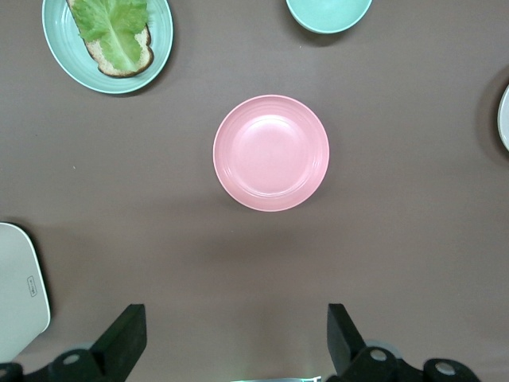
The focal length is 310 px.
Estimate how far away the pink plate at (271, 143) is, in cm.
52.4
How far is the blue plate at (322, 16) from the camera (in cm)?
45.4
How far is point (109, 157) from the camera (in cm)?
54.3
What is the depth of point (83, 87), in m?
0.52
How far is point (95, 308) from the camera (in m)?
0.60
